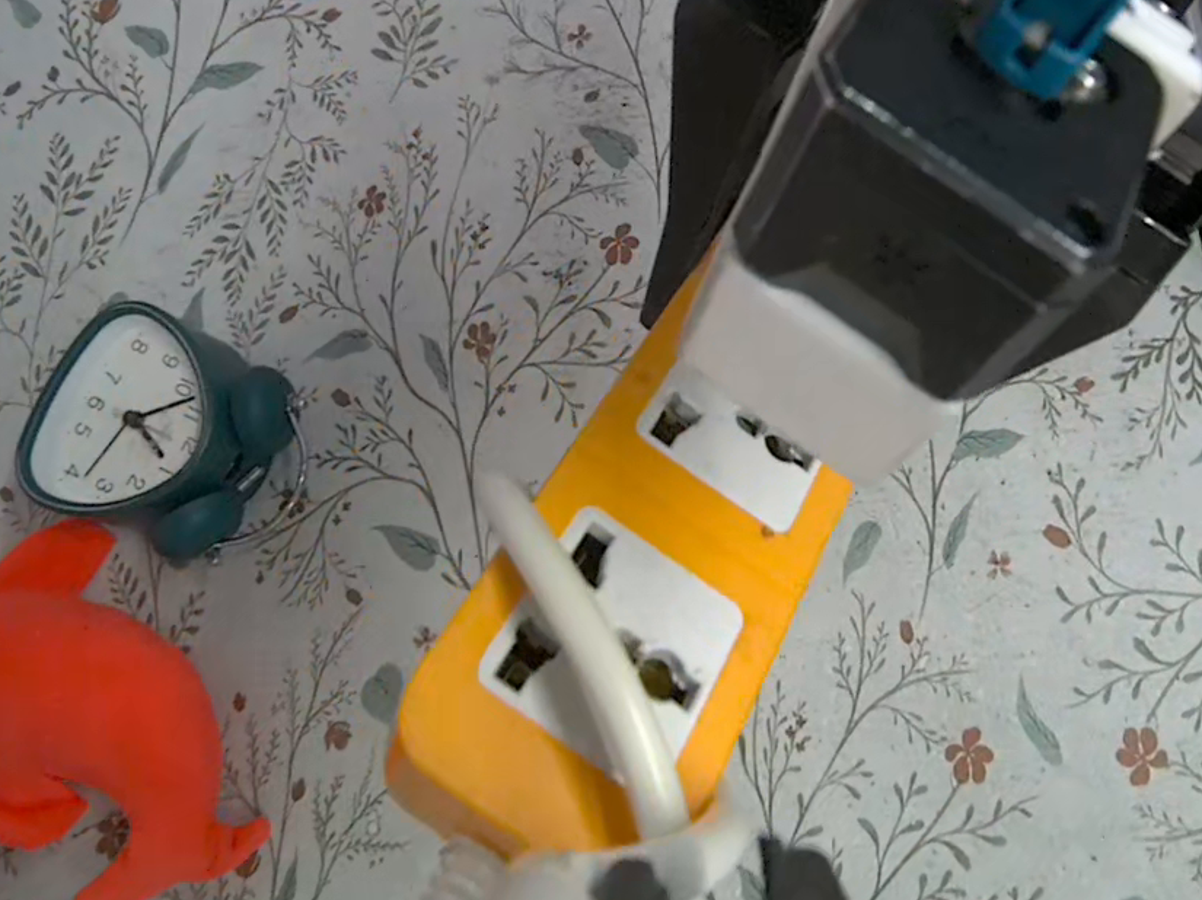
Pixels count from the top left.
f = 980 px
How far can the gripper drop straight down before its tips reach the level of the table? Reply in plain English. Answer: The tips are 303 millimeters up.
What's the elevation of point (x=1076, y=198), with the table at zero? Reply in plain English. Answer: It's 320 millimeters up.
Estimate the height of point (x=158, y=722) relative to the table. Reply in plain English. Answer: Its height is 42 millimeters.
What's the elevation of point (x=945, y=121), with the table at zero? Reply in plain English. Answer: Its height is 323 millimeters.
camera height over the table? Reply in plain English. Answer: The camera is at 408 millimeters.
